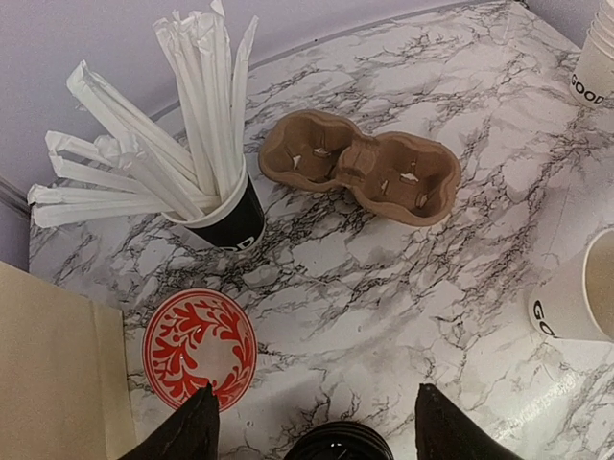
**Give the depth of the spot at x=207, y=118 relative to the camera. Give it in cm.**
22.2

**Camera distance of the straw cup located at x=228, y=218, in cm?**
26.9

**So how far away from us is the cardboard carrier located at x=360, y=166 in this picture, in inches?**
12.6

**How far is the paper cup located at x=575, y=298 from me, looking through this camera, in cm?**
18.7

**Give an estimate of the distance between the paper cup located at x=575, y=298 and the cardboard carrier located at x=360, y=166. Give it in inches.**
9.2

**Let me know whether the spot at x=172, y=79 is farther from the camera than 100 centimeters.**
No

